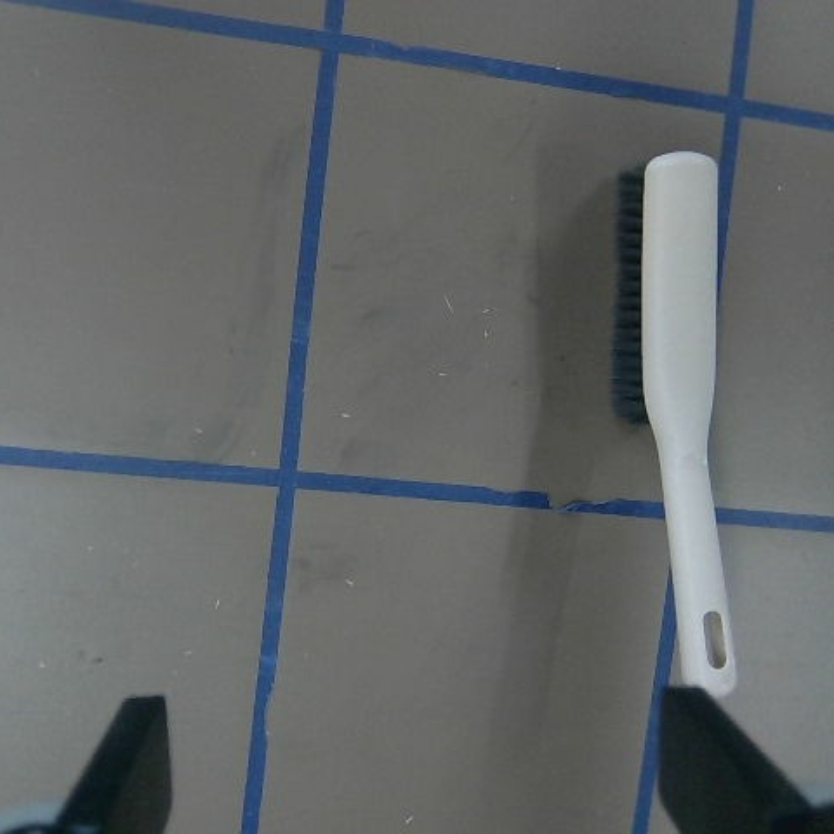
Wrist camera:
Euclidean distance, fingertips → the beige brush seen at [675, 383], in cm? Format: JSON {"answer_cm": 30.7}
